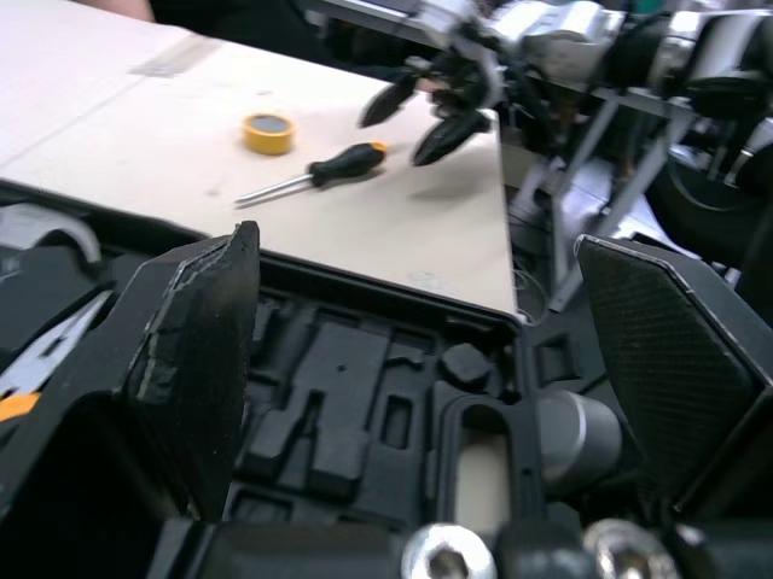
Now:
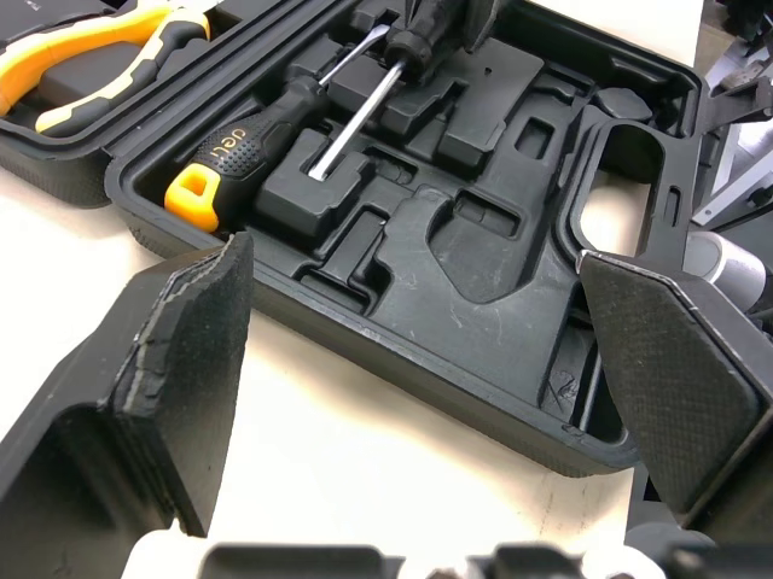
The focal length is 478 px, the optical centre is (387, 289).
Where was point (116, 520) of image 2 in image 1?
on the gripper
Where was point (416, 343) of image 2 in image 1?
out of view
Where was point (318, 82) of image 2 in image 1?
hidden
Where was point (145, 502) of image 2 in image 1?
on the gripper
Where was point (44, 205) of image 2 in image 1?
out of view
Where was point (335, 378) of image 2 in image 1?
out of view
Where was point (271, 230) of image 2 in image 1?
out of view
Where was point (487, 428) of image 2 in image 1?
out of view
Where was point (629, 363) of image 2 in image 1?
on the gripper
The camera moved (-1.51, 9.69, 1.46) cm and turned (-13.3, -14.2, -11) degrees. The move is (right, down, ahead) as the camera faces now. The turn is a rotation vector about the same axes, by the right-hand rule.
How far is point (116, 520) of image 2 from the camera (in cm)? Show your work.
Same point in image 1: it moves with the camera, so can't triangulate
Depth ≈ 6.0 cm
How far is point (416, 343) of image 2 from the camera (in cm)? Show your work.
Same point in image 1: out of view, so can't triangulate
Depth ≈ 15.5 cm
